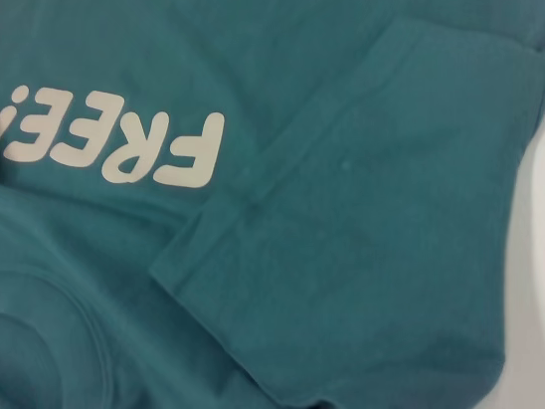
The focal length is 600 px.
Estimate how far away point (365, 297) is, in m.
0.264
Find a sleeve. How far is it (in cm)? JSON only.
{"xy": [340, 269], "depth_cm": 27.4}
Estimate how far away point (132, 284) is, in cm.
30.9
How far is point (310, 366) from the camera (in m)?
0.259
